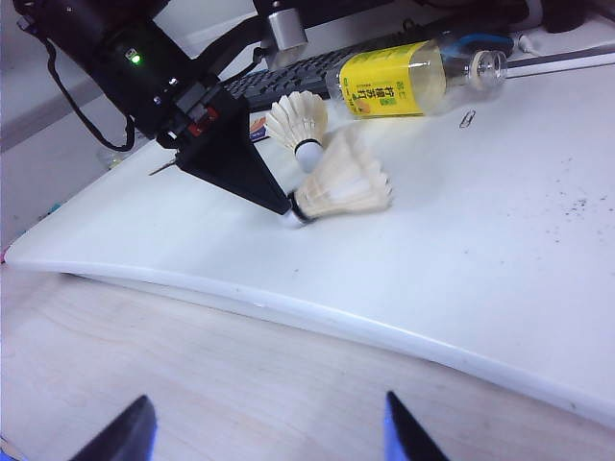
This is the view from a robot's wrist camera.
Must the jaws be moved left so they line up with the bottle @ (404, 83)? no
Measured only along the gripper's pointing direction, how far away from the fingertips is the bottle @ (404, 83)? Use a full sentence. In the gripper's forward direction, the gap from the tips to the bottle @ (404, 83) measures 34.5cm.
